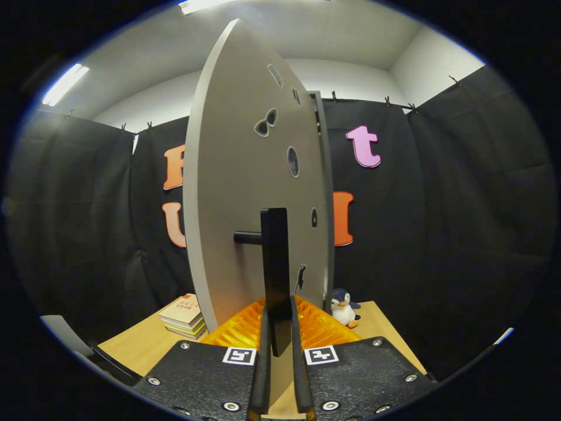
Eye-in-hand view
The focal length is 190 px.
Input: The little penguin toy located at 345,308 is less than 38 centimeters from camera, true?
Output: no
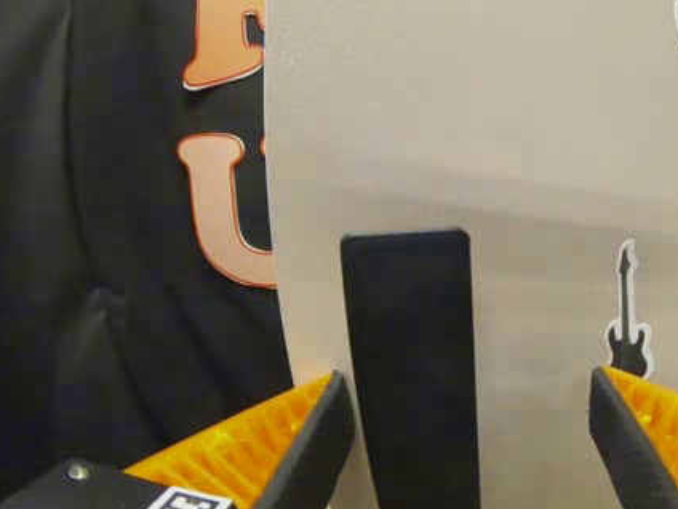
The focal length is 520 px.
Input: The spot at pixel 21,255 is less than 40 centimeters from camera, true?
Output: no
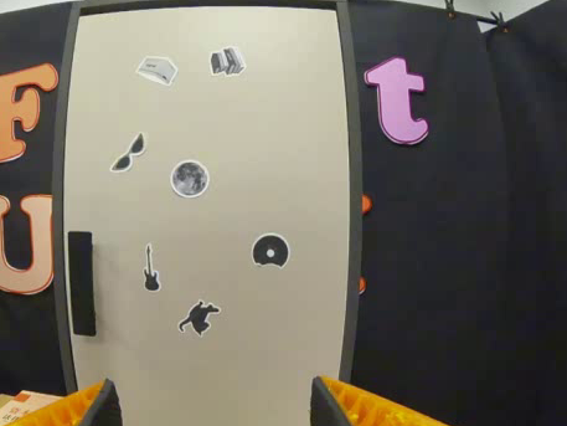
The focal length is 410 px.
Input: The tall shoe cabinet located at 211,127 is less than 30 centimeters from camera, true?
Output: no
